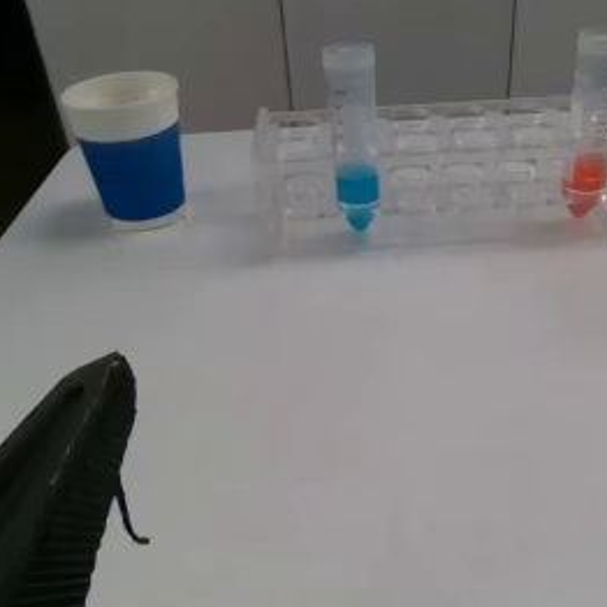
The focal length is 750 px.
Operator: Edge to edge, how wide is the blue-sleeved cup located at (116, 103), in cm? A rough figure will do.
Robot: 6
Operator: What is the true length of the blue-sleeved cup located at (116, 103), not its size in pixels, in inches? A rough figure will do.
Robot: 4
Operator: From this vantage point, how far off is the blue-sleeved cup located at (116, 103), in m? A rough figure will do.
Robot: 0.52
